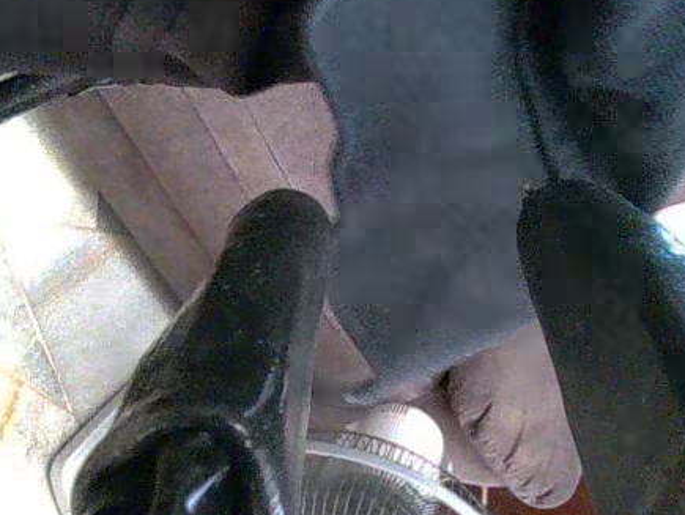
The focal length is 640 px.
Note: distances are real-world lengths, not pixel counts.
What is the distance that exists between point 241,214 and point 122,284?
0.845 m

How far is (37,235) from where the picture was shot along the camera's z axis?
30.71 inches

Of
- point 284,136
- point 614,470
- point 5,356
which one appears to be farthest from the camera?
point 5,356

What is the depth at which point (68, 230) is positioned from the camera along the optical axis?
0.814m

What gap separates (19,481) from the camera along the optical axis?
773mm

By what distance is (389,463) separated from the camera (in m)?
0.583

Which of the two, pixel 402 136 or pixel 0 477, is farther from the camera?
pixel 0 477

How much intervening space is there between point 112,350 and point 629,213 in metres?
0.883

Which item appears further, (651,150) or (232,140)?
(232,140)

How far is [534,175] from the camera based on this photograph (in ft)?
0.391

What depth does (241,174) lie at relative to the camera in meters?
0.615

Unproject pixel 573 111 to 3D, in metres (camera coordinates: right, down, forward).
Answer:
(0.041, -0.026, 0.113)

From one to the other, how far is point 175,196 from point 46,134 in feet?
0.635

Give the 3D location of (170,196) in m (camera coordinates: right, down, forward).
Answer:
(-0.187, -0.067, 0.695)

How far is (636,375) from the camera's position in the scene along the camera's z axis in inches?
2.54

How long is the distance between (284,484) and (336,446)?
54.9 centimetres

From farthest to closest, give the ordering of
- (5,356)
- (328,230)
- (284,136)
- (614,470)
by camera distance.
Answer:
(5,356) > (284,136) > (328,230) > (614,470)

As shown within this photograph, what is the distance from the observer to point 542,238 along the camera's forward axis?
0.094 meters

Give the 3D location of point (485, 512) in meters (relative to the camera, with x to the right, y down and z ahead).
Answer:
(0.132, 0.236, 0.588)

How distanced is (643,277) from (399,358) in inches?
2.72

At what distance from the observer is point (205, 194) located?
0.661 m

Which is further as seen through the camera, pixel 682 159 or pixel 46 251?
pixel 46 251

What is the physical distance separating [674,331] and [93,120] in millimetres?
699
